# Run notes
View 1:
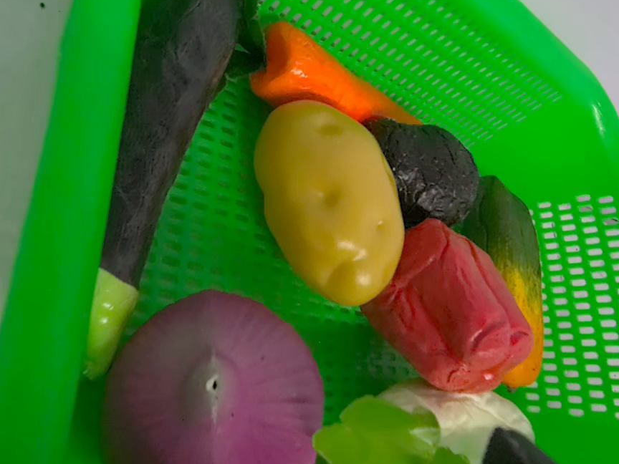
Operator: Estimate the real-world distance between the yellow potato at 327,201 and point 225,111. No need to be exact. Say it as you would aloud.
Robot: Seven centimetres.
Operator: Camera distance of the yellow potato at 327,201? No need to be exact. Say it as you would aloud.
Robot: Twenty-two centimetres.
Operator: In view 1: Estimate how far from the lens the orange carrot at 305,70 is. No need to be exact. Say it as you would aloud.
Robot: Twenty-three centimetres.
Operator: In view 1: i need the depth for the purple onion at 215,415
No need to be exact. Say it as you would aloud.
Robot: Fourteen centimetres.
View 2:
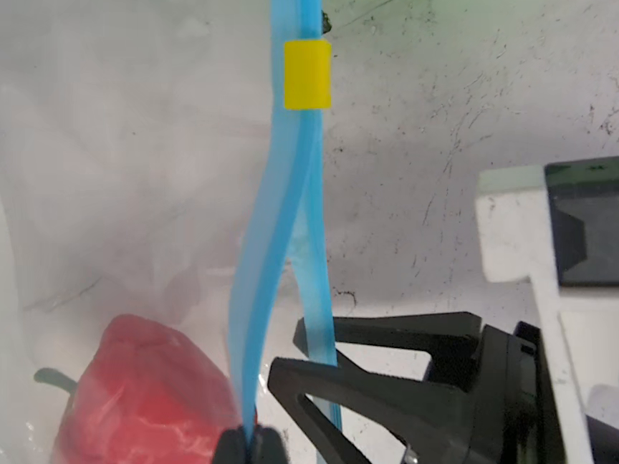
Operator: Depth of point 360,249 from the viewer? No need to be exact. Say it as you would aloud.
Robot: Thirty-one centimetres.
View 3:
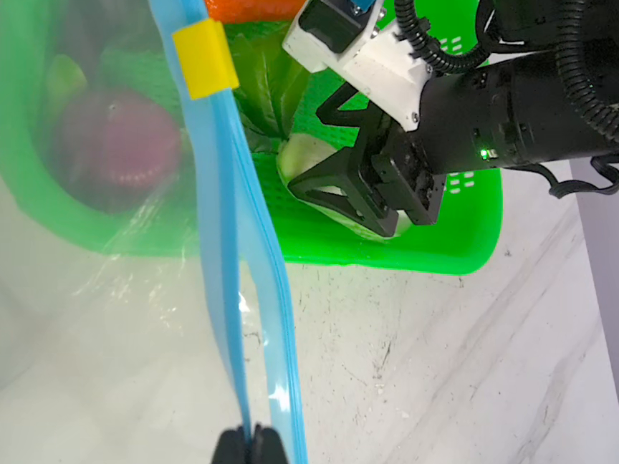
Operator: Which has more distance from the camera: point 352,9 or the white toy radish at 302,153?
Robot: The white toy radish at 302,153.
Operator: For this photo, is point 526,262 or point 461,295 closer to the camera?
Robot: Point 461,295.
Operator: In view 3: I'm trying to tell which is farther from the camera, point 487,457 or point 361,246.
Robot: Point 487,457.
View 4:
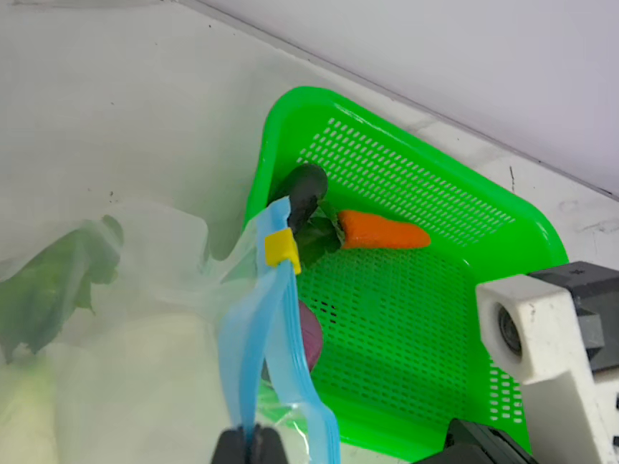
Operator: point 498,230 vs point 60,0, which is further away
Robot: Point 498,230.
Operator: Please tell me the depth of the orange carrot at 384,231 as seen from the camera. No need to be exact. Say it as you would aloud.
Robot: Fifty-two centimetres.
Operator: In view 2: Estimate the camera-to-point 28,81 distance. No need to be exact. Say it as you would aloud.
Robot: Twenty-three centimetres.
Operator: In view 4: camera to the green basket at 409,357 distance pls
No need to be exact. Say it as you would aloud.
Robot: Fifty-four centimetres.
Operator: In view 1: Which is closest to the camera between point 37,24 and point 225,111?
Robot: Point 37,24.
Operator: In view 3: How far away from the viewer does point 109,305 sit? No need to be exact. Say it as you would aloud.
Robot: Thirty centimetres.
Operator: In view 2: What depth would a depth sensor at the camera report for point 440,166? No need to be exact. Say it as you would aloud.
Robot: Thirty-four centimetres.
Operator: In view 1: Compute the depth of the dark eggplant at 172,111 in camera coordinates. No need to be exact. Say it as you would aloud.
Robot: Sixteen centimetres.
